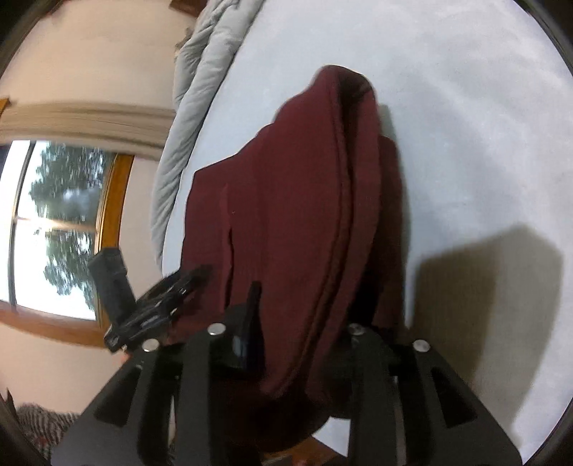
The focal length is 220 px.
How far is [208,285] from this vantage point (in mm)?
222

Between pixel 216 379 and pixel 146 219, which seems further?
pixel 146 219

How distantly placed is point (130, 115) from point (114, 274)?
1.52m

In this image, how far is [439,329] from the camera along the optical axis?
8.4 centimetres

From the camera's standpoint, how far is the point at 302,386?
0.226 ft

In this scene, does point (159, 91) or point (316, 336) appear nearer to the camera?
point (316, 336)

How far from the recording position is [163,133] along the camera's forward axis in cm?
119.3

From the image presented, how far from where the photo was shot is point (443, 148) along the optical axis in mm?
92

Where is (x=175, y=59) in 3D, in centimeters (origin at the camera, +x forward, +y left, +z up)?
(131.3, 99.6, 155.0)

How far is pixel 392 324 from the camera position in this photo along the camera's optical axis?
10.1 cm

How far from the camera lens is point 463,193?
8.2 centimetres

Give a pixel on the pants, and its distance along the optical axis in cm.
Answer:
[286,214], 9.2 cm

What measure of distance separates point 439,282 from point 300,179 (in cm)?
8.5

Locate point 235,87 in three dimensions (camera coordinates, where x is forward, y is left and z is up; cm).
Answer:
(47.1, 13.4, 38.0)

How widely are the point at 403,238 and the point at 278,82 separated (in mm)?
292

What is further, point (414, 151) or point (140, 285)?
point (140, 285)

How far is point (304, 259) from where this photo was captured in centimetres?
8.0

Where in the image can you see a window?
(53, 229)

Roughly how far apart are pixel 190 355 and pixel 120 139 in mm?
1611
